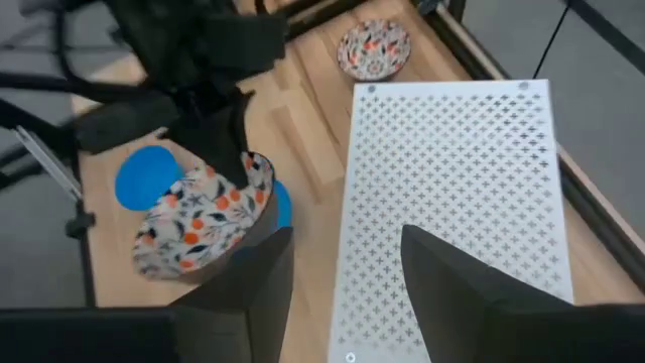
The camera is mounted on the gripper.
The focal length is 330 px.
**Give me the fingertip distance to the white perforated rack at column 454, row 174.**
28 cm

